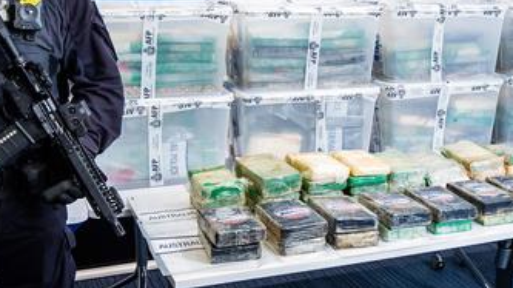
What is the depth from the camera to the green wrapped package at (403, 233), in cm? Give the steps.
Edge pixels: (379, 233), (427, 233)
Actual size across the line of sight ≈ 14.1 cm
Apparent size = 427 − 379 = 48 px
Focal length ≈ 730 px
Depth = focal length × actual size ÷ apparent size = 730 × 14.1 ÷ 48 = 214.4 cm
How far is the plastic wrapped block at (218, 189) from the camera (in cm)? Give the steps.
Edge pixels: (189, 189), (248, 189)
Actual size across the line of sight ≈ 17.8 cm
Apparent size = 248 − 189 = 59 px
Depth = focal length × actual size ÷ apparent size = 730 × 17.8 ÷ 59 = 220.2 cm
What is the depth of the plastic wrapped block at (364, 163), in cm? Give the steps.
Edge pixels: (331, 153), (390, 172)
Actual size across the line of sight ≈ 20.9 cm
Apparent size = √((390 − 331)² + (172 − 153)²) = 62 px
Depth = focal length × actual size ÷ apparent size = 730 × 20.9 ÷ 62 = 246.1 cm
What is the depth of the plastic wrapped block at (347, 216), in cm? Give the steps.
Edge pixels: (308, 199), (378, 229)
Actual size across the line of sight ≈ 21.8 cm
Apparent size = √((378 − 308)² + (229 − 199)²) = 76 px
Depth = focal length × actual size ÷ apparent size = 730 × 21.8 ÷ 76 = 209.4 cm
